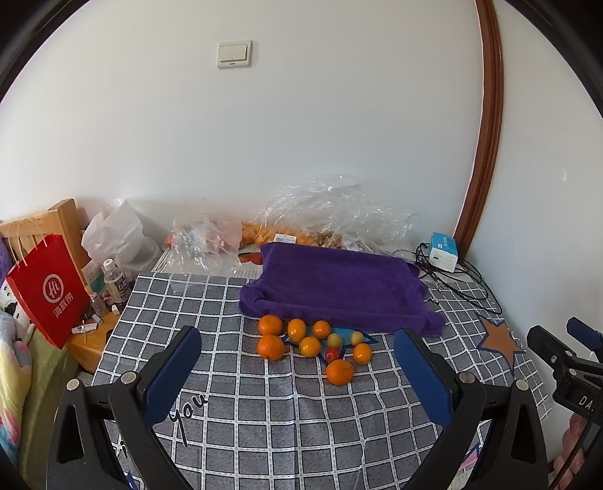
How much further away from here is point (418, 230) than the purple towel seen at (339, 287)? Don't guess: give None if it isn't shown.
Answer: 215 mm.
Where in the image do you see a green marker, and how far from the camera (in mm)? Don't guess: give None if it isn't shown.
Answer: None
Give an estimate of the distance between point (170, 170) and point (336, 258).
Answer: 534 mm.
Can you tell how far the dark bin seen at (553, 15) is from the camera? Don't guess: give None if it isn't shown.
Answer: None
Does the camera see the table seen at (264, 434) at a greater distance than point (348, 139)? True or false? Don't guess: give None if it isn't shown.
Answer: False.
